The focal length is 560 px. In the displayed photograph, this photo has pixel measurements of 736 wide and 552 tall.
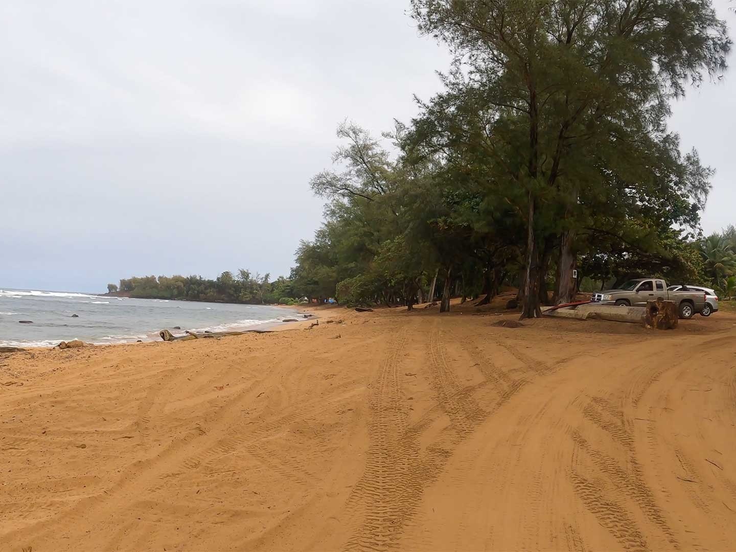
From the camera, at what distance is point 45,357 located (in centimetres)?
1191

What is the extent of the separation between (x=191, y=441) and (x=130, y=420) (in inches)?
46.1

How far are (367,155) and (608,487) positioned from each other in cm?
3637

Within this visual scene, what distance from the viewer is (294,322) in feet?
107

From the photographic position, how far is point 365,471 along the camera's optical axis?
4.77 meters

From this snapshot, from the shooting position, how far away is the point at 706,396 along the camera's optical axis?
6976 millimetres

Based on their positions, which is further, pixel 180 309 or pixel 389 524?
pixel 180 309

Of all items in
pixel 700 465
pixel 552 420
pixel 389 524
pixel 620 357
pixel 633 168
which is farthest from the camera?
pixel 633 168

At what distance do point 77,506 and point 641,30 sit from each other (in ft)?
69.3

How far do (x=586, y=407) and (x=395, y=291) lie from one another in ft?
139

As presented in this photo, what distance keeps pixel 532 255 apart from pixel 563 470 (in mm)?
14574

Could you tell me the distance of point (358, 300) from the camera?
47.7 m

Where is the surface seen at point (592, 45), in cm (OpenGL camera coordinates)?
(713, 733, -1783)

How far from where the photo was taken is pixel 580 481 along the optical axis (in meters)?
4.44

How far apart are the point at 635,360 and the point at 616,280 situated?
2802cm

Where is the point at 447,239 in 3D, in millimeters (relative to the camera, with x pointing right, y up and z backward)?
(3660, 1645, -25637)

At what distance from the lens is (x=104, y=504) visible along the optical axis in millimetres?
4154

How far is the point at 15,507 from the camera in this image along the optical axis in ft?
13.5

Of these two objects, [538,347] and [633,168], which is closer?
[538,347]

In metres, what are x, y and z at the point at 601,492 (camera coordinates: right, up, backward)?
(1.76, -1.63, -4.24)

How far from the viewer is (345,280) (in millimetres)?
48675

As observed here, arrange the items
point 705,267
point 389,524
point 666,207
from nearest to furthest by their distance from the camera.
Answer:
point 389,524 < point 666,207 < point 705,267

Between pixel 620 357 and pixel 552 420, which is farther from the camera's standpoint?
pixel 620 357
